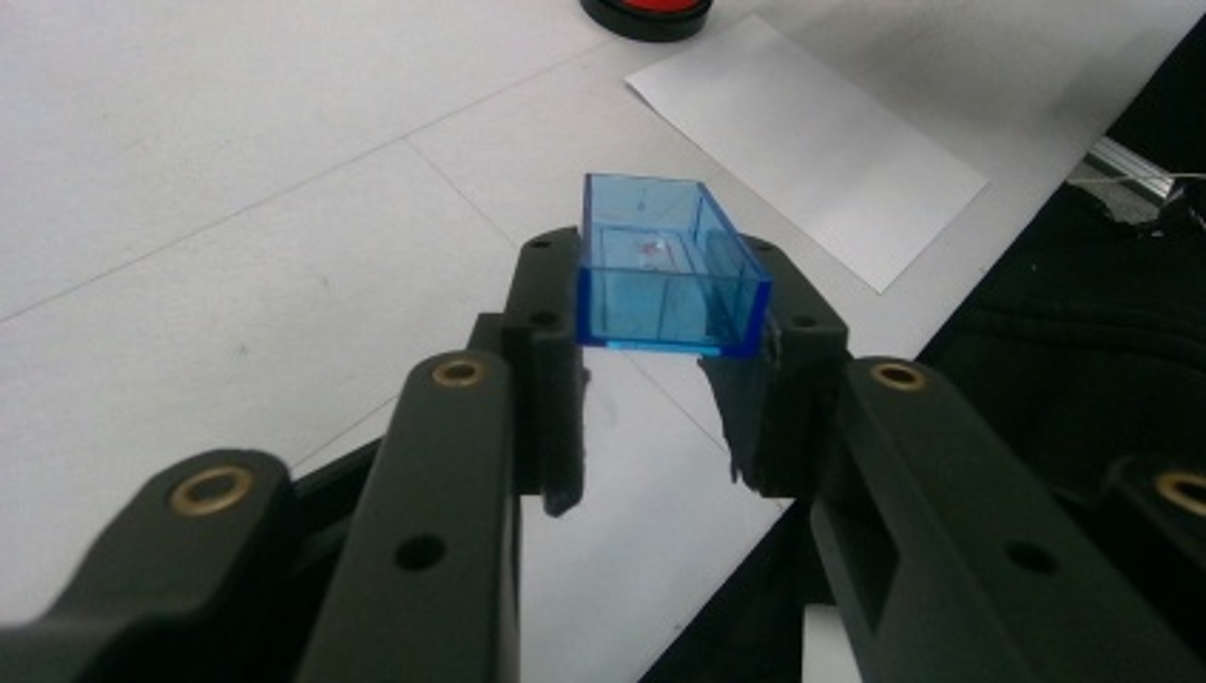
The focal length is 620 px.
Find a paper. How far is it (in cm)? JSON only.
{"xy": [843, 166], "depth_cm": 28.2}
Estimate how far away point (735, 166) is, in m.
0.269
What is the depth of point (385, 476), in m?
0.062
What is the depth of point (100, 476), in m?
0.166
